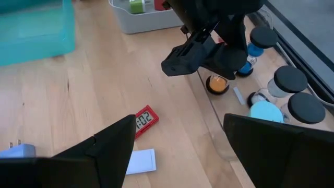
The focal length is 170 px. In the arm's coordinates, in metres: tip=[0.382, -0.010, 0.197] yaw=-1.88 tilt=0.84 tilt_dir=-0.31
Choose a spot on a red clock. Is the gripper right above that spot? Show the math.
Red clock: pixel (143, 120)
Going straight down, the gripper lands at: (172, 159)
Gap right in the image ≈ -0.054 m
Gap up in the image ≈ 0.066 m
Image right, in the arm's axes = (cos(yaw), sin(yaw)) = (cos(-1.88), sin(-1.88)) = (-0.304, -0.953)
Image up, in the arm's axes = (-sin(yaw), cos(yaw)) = (0.953, -0.304)
Move = gap right * image right + gap up * image up = -0.054 * (-0.304, -0.953) + 0.066 * (0.953, -0.304) = (0.079, 0.031) m
Target = tip + move = (0.382, -0.010) + (0.079, 0.031) = (0.461, 0.021) m
Distance to move = sqrt(0.079^2 + 0.031^2) = 0.085 m
Lined up (within 0.02 m)? 0.085 >= 0.02, so no
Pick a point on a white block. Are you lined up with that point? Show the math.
White block: pixel (139, 160)
Going straight down, the gripper lands at: (172, 159)
Gap right in the image ≈ -0.056 m
Gap up in the image ≈ -0.004 m
Image right, in the arm's axes = (cos(yaw), sin(yaw)) = (cos(-1.88), sin(-1.88)) = (-0.304, -0.953)
Image up, in the arm's axes = (-sin(yaw), cos(yaw)) = (0.953, -0.304)
Move = gap right * image right + gap up * image up = -0.056 * (-0.304, -0.953) + (-0.004) * (0.953, -0.304) = (0.013, 0.055) m
Target = tip + move = (0.382, -0.010) + (0.013, 0.055) = (0.395, 0.045) m
Distance to move = sqrt(0.013^2 + 0.055^2) = 0.057 m
Lined up (within 0.02 m)? 0.057 >= 0.02, so no
